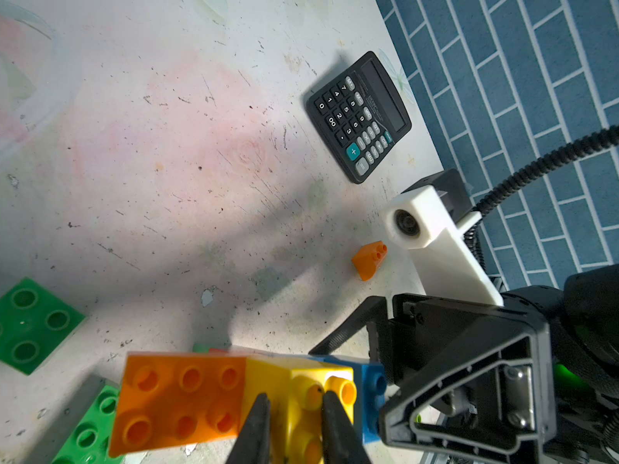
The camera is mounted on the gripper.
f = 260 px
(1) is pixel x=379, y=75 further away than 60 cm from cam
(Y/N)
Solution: N
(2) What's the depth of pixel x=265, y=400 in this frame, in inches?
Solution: Approximately 3.3 in.
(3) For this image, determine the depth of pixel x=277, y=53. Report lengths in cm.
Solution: I'd estimate 32.2 cm.
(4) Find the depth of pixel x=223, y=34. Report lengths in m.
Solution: Roughly 0.277 m.
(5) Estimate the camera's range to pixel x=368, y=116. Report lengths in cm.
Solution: It's roughly 37.0 cm from the lens.
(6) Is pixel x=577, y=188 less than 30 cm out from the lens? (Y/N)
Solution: N
